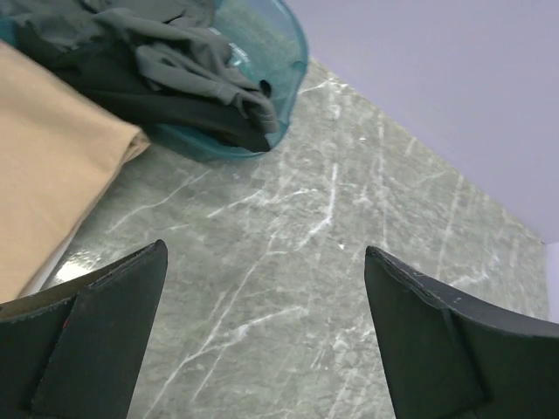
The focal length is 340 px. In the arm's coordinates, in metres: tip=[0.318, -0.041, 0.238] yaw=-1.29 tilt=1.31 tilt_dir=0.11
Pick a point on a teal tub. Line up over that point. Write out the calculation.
Teal tub: pixel (293, 52)
Spot straight below the gripper: (144, 301)
Gap right in the picture ≈ 0.112 m
Gap up in the picture ≈ 0.303 m
Picture right, in the arm's axes = (cos(yaw), sin(yaw)) = (cos(-1.29), sin(-1.29)) = (0.277, -0.961)
Picture up, in the arm's axes = (-sin(yaw), cos(yaw)) = (0.961, 0.277)
Move = gap right × picture right + gap up × picture up = 0.112 × (0.277, -0.961) + 0.303 × (0.961, 0.277) = (0.322, -0.024) m
Goal = tip + move = (0.318, -0.041) + (0.322, -0.024) = (0.640, -0.065) m
Distance to move = √(0.322² + (-0.024)²) = 0.323 m
Already lined up (within 0.02 m)? 0.323 ≥ 0.02, so no
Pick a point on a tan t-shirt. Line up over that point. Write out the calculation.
Tan t-shirt: pixel (44, 175)
Spot straight below the gripper: (144, 301)
Gap right in the picture ≈ -0.099 m
Gap up in the picture ≈ 0.074 m
Picture right, in the arm's axes = (cos(yaw), sin(yaw)) = (cos(-1.29), sin(-1.29)) = (0.277, -0.961)
Picture up, in the arm's axes = (-sin(yaw), cos(yaw)) = (0.961, 0.277)
Move = gap right × picture right + gap up × picture up = -0.099 × (0.277, -0.961) + 0.074 × (0.961, 0.277) = (0.044, 0.116) m
Goal = tip + move = (0.318, -0.041) + (0.044, 0.116) = (0.362, 0.075) m
Distance to move = √(0.044² + 0.116²) = 0.124 m
Already lined up (within 0.02 m)? 0.124 ≥ 0.02, so no
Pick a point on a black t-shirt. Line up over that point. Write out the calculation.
Black t-shirt: pixel (175, 109)
Spot straight below the gripper: (144, 301)
Gap right in the picture ≈ -0.025 m (measured parallel to the ground, though from here the point appears right of the landing spot)
Gap up in the picture ≈ 0.132 m
Picture right, in the arm's axes = (cos(yaw), sin(yaw)) = (cos(-1.29), sin(-1.29)) = (0.277, -0.961)
Picture up, in the arm's axes = (-sin(yaw), cos(yaw)) = (0.961, 0.277)
Move = gap right × picture right + gap up × picture up = -0.025 × (0.277, -0.961) + 0.132 × (0.961, 0.277) = (0.120, 0.061) m
Goal = tip + move = (0.318, -0.041) + (0.120, 0.061) = (0.438, 0.020) m
Distance to move = √(0.120² + 0.061²) = 0.135 m
Already lined up (within 0.02 m)? 0.135 ≥ 0.02, so no
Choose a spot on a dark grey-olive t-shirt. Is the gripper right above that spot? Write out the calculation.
Dark grey-olive t-shirt: pixel (183, 65)
Spot straight below the gripper: (144, 301)
Gap right in the picture ≈ -0.022 m (measured parallel to the ground, though from here the point appears right of the landing spot)
Gap up in the picture ≈ 0.183 m
Picture right, in the arm's axes = (cos(yaw), sin(yaw)) = (cos(-1.29), sin(-1.29)) = (0.277, -0.961)
Picture up, in the arm's axes = (-sin(yaw), cos(yaw)) = (0.961, 0.277)
Move = gap right × picture right + gap up × picture up = -0.022 × (0.277, -0.961) + 0.183 × (0.961, 0.277) = (0.170, 0.072) m
Goal = tip + move = (0.318, -0.041) + (0.170, 0.072) = (0.488, 0.031) m
Distance to move = √(0.170² + 0.072²) = 0.185 m
Lined up (within 0.02 m)? 0.185 ≥ 0.02, so no
